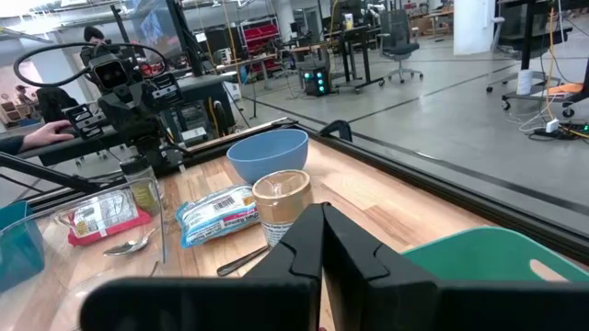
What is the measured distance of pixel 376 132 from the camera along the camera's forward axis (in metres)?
3.273

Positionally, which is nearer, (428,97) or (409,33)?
(428,97)

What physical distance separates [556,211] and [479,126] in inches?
56.49

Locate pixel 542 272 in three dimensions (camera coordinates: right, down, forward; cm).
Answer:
(18.4, 7.8, 22.0)

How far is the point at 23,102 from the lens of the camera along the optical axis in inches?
167.19

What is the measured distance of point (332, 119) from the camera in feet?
13.328

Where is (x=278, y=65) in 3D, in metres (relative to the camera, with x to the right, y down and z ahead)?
(-0.313, -1.913, 5.636)

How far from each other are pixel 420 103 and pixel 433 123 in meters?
0.824

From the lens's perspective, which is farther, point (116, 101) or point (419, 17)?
point (419, 17)

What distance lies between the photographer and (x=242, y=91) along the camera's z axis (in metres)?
5.668

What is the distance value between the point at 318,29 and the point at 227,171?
16.131 feet

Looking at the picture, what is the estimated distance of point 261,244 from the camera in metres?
0.395

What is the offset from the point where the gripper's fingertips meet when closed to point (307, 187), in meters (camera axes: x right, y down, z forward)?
(0.001, 0.000, 0.171)

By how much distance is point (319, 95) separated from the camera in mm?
5512

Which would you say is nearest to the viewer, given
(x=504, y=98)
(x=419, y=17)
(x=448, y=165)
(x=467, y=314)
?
(x=467, y=314)

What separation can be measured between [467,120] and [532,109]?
63.0 centimetres

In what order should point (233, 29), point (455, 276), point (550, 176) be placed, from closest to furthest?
point (455, 276) → point (550, 176) → point (233, 29)

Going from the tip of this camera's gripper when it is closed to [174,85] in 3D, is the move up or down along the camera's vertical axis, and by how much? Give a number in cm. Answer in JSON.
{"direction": "up", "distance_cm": 16.8}

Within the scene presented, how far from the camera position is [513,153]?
2.294 m

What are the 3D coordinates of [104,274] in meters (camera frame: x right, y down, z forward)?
(-0.258, 0.145, 0.403)

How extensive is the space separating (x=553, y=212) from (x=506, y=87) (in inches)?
108.09

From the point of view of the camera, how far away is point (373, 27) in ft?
16.447

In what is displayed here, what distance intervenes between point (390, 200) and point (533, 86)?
3648 millimetres

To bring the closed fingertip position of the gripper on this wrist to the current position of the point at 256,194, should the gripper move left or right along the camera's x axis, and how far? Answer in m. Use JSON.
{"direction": "left", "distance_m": 0.047}

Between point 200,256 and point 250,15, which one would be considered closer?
point 200,256

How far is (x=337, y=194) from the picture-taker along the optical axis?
0.472 meters

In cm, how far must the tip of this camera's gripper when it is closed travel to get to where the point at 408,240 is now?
27.3
